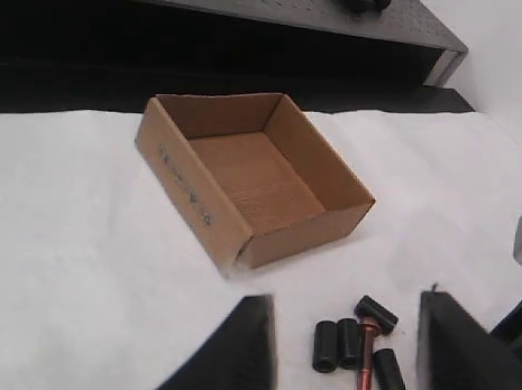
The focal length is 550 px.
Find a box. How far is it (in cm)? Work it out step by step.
Position in the image: (257, 183)
Edge pixels: (199, 96), (307, 248)
Span in pixels = sqrt((307 - 199)^2 + (248 - 96)^2) = 186 px
Physical span ≈ 15.9 cm
Depth = focal length * physical span / span in pixels = 550 * 15.9 / 186 = 47.0 cm
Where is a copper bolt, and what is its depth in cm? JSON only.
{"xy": [369, 328], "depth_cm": 43.0}
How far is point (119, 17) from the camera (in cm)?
52.4
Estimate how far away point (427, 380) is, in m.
0.110
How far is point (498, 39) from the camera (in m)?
0.901
